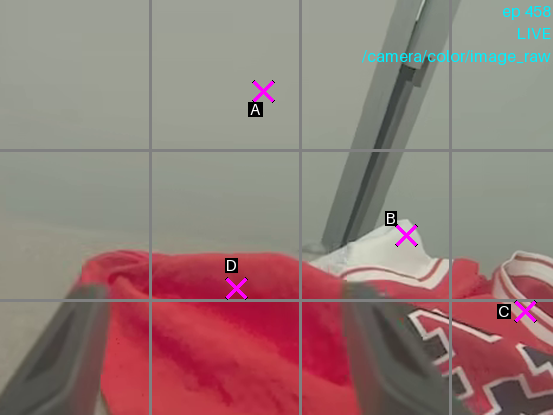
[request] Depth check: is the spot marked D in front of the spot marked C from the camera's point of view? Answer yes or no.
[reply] yes
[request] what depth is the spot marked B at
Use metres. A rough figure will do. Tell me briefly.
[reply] Estimated at 0.44 m.
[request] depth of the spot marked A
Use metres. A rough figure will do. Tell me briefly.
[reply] Somewhere near 0.67 m.
